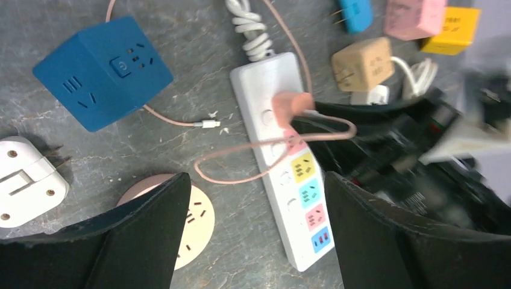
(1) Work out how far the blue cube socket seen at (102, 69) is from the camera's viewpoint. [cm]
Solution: approx. 17.1 cm
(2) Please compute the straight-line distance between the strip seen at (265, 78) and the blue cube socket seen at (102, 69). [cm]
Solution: approx. 16.5 cm
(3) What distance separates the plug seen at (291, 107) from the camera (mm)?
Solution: approx. 272 mm
